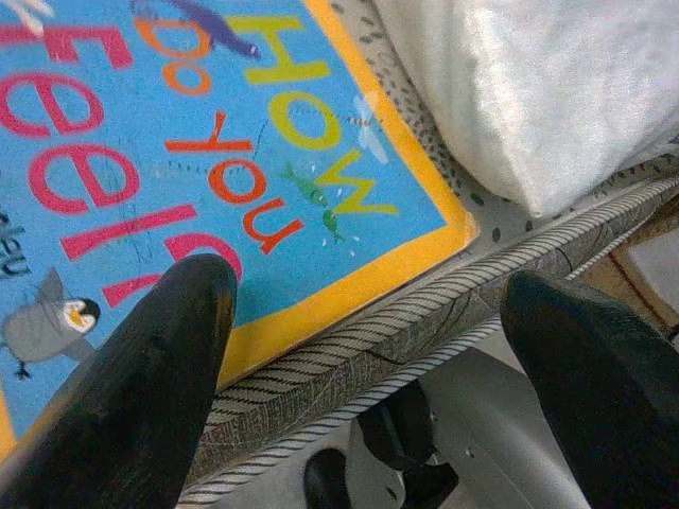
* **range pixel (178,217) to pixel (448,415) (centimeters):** 21.9
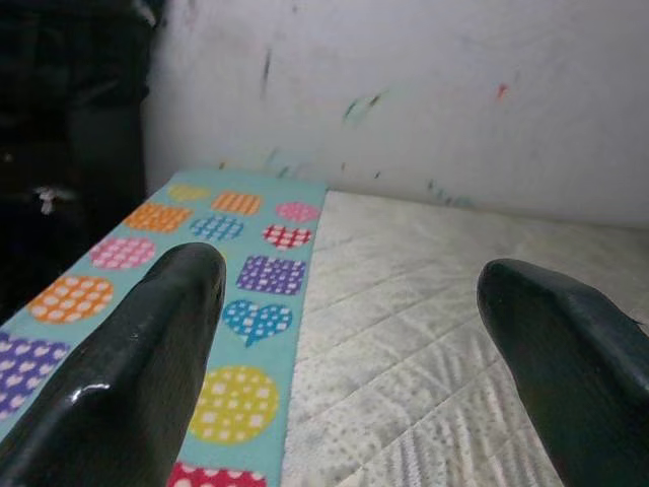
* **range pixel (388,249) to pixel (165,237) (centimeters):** 53.5
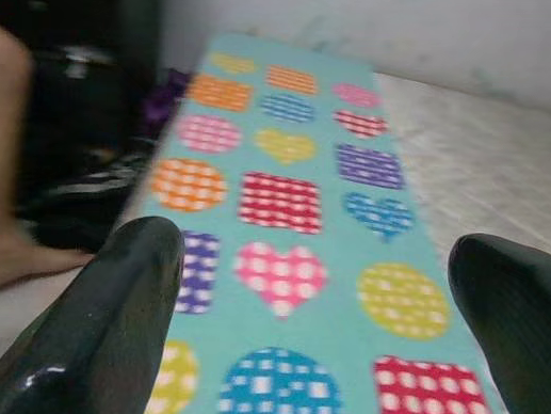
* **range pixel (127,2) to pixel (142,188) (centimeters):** 48.0
